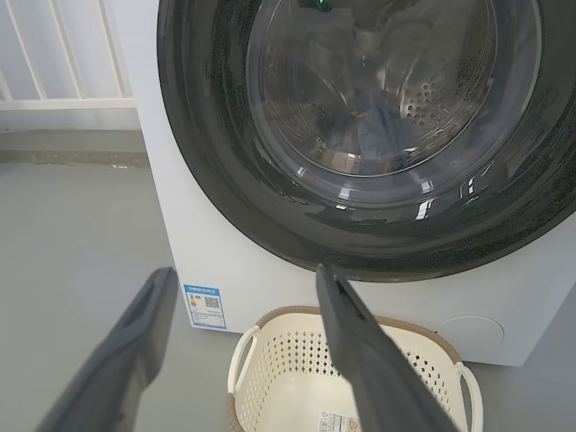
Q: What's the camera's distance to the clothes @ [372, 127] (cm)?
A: 41.8 cm.
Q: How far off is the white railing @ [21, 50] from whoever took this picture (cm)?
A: 109.2 cm.
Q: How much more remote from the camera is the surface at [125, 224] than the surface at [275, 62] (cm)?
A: 59.7 cm.
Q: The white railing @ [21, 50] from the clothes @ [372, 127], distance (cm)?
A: 130.8 cm.
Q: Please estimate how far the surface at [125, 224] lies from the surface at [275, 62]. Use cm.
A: 78.5 cm.
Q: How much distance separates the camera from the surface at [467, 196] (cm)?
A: 40.2 cm.
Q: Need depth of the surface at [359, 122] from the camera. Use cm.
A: 41.9 cm.
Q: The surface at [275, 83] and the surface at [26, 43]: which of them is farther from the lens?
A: The surface at [26, 43].
